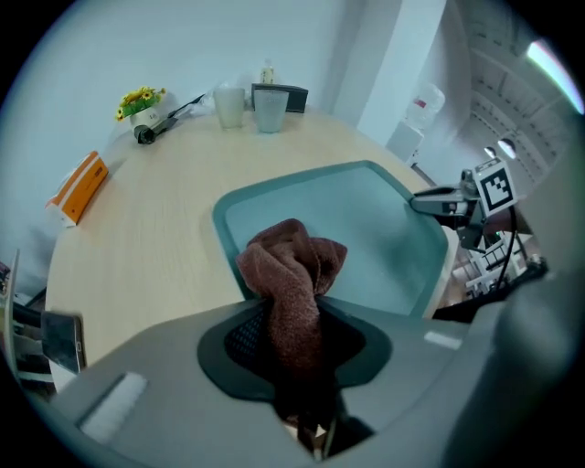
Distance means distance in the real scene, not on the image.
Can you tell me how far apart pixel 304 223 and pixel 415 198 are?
0.238 m

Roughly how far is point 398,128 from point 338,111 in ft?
2.265

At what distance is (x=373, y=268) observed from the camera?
0.476 feet

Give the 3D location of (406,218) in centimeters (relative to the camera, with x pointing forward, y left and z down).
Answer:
(20.4, -20.4, -2.3)

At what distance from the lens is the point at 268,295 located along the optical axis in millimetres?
97

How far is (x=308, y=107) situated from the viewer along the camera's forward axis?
0.587 metres

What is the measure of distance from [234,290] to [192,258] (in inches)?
2.22

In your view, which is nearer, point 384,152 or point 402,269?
point 402,269

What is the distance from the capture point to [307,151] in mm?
271

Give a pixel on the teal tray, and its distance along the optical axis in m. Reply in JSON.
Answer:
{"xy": [375, 228], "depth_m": 0.179}

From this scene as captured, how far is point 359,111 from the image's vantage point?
2.234ft

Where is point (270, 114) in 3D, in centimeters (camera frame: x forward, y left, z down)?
(26.0, 5.0, -27.1)

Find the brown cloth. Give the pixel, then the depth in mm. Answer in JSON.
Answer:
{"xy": [294, 264], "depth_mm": 100}

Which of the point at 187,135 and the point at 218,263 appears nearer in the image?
the point at 218,263

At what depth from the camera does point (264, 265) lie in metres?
0.101

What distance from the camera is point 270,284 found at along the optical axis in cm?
9.6

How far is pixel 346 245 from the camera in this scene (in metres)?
0.157

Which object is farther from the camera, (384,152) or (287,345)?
(384,152)

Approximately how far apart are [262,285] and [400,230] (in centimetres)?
21.8
